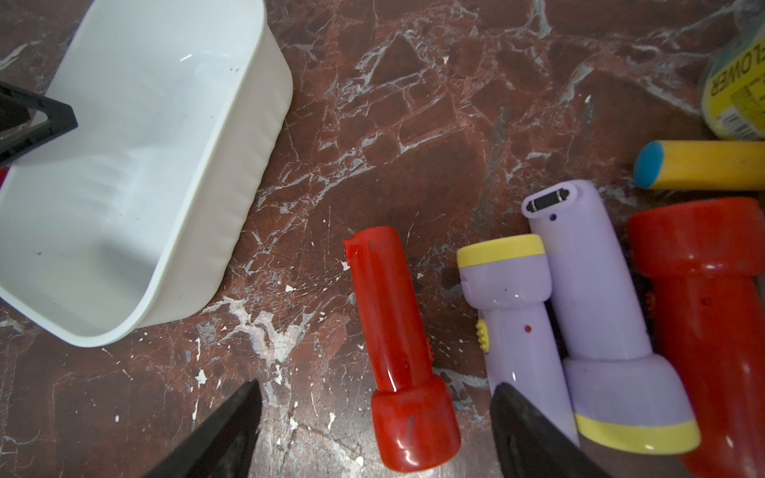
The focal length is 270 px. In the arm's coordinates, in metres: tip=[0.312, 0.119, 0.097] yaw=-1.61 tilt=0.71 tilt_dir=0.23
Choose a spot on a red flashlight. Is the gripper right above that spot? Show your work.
Red flashlight: at (392, 331)
Going straight down, the gripper lands at: (396, 361)
Offset right in the picture ≈ -0.002 m
Offset up in the picture ≈ 0.015 m
Picture right, in the arm's axes = (cos(yaw), sin(yaw)) = (cos(-1.61), sin(-1.61)) = (-0.039, -0.999)
Picture up, in the arm's axes = (-sin(yaw), cos(yaw)) = (0.999, -0.039)
Move = offset right * picture right + offset up * picture up = -0.002 * (-0.039, -0.999) + 0.015 * (0.999, -0.039) = (0.015, 0.001) m
Goal = tip + move = (0.312, 0.119) + (0.015, 0.001) = (0.327, 0.120) m
Distance to move = sqrt(0.015^2 + 0.001^2) = 0.015 m
Lined up (within 0.02 m)? 0.015 < 0.02, so yes
